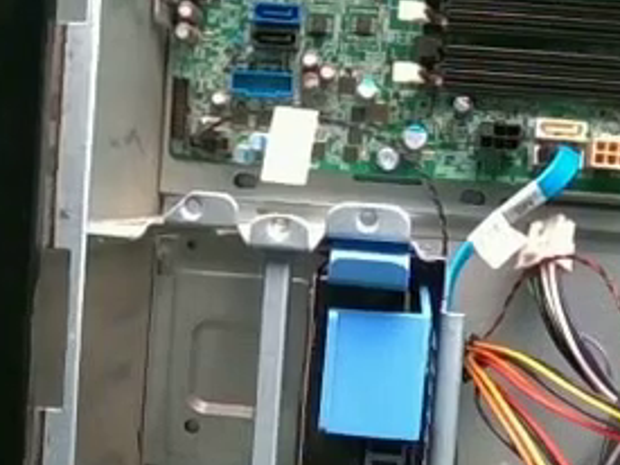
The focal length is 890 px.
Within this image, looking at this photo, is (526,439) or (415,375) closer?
(415,375)

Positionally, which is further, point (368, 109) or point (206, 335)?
point (206, 335)

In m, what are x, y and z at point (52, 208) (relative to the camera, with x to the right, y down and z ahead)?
(-0.050, -0.005, 0.176)

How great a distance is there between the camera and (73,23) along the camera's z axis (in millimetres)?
175

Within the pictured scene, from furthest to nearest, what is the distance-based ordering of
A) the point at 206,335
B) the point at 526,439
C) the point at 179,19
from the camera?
the point at 206,335
the point at 179,19
the point at 526,439

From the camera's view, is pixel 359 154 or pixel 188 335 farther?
pixel 188 335

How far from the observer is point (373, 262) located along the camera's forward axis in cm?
17.6

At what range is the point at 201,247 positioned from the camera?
0.341 m

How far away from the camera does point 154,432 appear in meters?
0.344

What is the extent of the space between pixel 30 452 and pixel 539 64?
8.51 inches

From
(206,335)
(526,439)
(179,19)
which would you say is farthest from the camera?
(206,335)

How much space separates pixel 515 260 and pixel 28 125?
0.678ft

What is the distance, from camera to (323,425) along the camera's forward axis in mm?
182

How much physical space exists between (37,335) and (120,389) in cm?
13.2

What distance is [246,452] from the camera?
342 mm

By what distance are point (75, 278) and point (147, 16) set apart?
0.147 m

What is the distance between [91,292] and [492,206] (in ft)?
0.489

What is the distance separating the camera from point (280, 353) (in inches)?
7.35

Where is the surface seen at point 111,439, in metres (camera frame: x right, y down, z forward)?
(-0.065, 0.068, 0.292)

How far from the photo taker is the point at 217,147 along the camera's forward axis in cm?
31.9

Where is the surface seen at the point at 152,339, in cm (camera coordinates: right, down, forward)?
(-6.1, 4.1, 34.4)

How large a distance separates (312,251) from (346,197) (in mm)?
139

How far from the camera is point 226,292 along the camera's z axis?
0.341 meters
